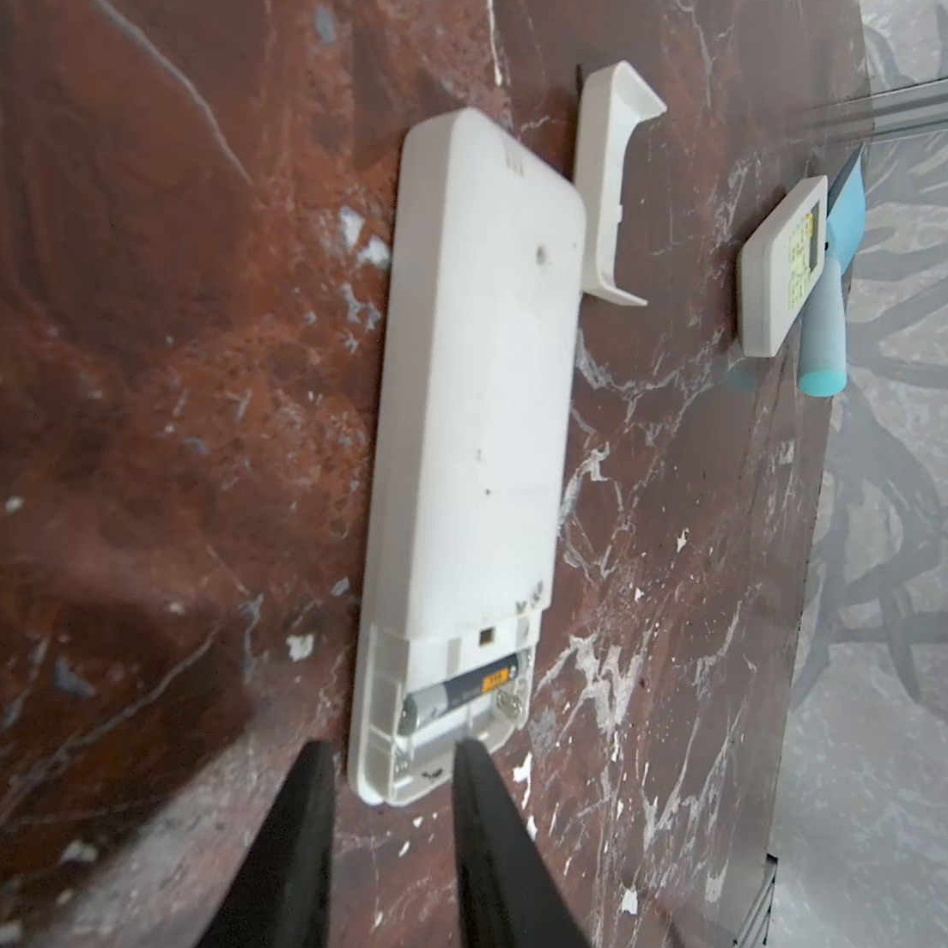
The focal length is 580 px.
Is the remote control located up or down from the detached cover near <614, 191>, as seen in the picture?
down

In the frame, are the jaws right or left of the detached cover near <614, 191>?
left

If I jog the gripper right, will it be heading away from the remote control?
no

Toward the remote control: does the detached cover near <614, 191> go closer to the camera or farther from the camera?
closer

